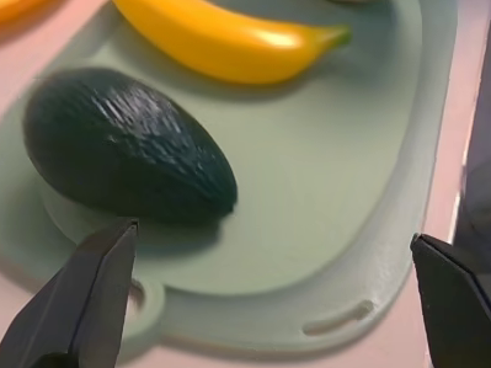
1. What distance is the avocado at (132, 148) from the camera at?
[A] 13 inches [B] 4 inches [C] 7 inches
[C]
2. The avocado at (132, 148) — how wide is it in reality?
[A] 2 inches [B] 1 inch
[A]
